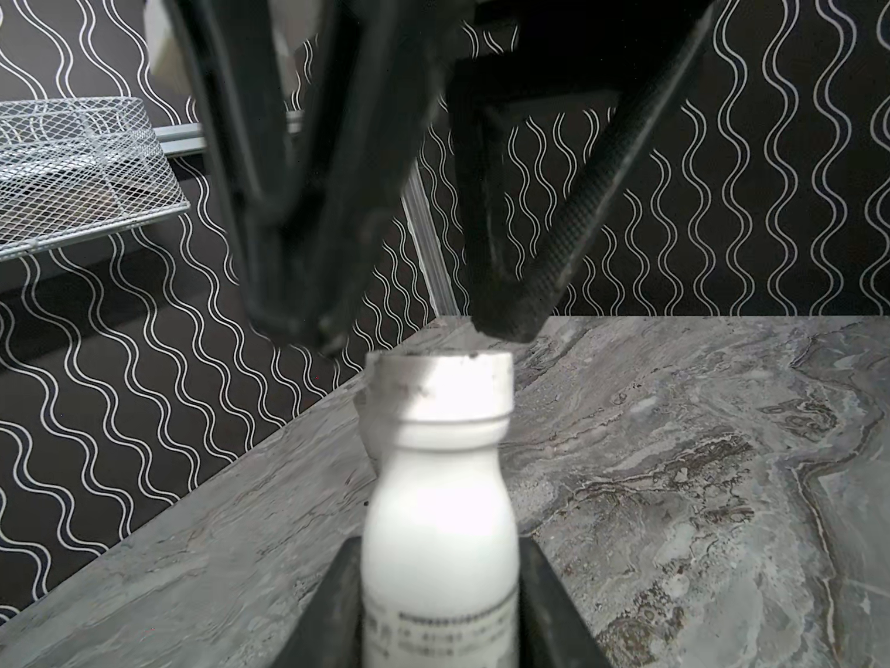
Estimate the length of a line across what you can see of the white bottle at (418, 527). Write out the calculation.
Actual size: about 3.0 cm
Opposite edges: (363, 528), (516, 527)
Size in pixels = sqrt((516 - 363)^2 + (528 - 527)^2) = 153 px
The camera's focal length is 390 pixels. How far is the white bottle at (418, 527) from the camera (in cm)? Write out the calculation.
Distance from the camera = focal length * actual size / size in pixels = 390 * 3.0 / 153 = 7.6 cm
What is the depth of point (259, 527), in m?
0.409
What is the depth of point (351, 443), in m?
0.501
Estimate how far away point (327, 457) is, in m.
0.488
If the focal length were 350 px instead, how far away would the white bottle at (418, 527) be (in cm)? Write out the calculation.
Distance from the camera = focal length * actual size / size in pixels = 350 * 3.0 / 153 = 6.9 cm
